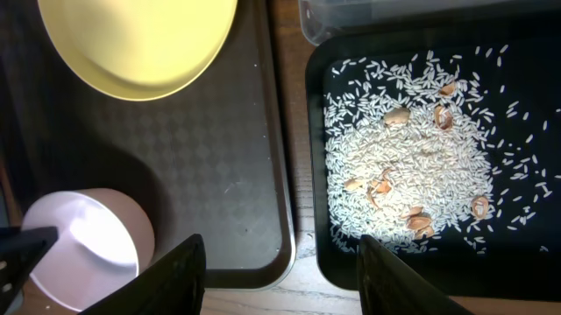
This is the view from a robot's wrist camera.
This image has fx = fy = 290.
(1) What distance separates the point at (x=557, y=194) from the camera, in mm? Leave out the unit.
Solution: 211
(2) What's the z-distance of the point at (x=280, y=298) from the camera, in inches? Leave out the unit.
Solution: 10.9
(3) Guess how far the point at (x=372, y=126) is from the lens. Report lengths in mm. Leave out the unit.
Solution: 228
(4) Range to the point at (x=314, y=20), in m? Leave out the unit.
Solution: 0.221
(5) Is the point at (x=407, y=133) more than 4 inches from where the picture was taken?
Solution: Yes.
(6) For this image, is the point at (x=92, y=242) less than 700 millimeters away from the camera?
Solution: Yes.
